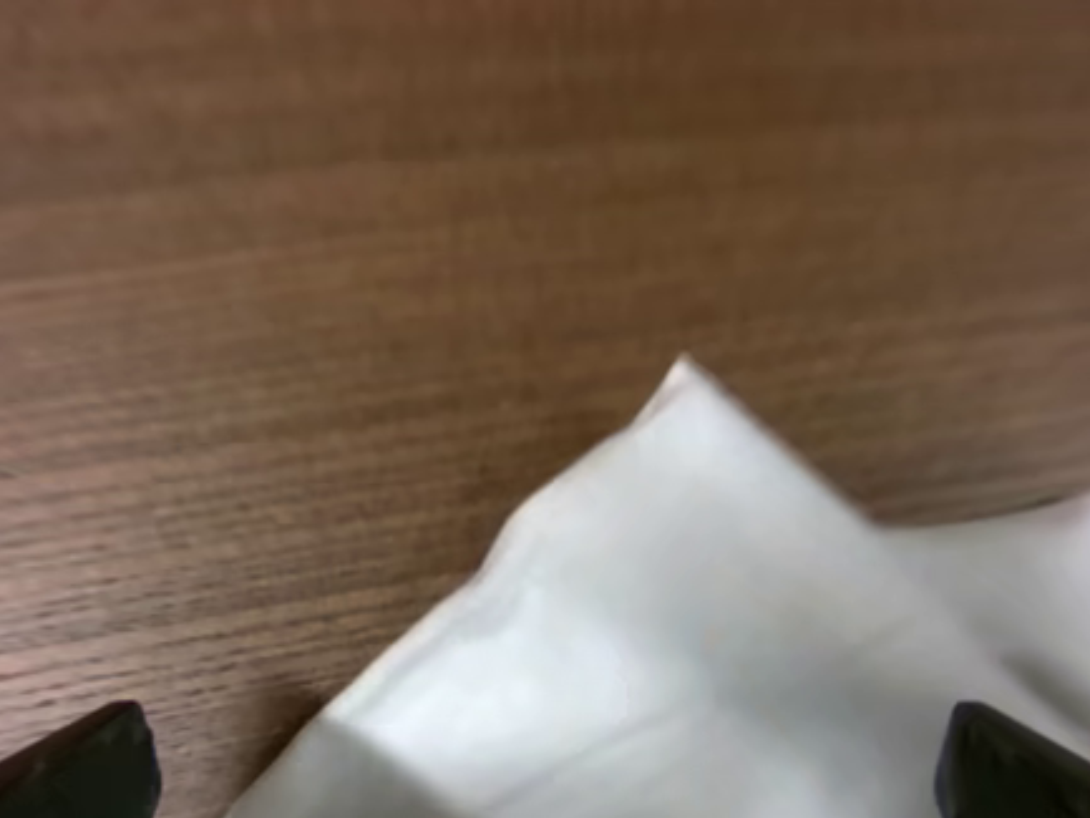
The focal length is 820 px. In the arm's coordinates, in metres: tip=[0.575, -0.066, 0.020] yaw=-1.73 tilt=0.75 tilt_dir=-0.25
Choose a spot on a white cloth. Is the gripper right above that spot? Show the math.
White cloth: pixel (640, 733)
Going straight down, the gripper lands at: (531, 733)
Gap right in the picture: about 0.017 m
Gap up in the picture: about 0.000 m
Picture right, in the arm's axes = (cos(yaw), sin(yaw)) = (cos(-1.73), sin(-1.73)) = (-0.159, -0.987)
Picture up, in the arm's axes = (-sin(yaw), cos(yaw)) = (0.987, -0.159)
Move = gap right * picture right + gap up * picture up = 0.017 * (-0.159, -0.987) + 0.000 * (0.987, -0.159) = (-0.003, -0.017) m
New position = tip + move = (0.575, -0.066) + (-0.003, -0.017) = (0.572, -0.083) m
Length of the move = sqrt((-0.003)^2 + (-0.017)^2) = 0.017 m
Lined up (within 0.02 m)? 0.017 < 0.02, so yes
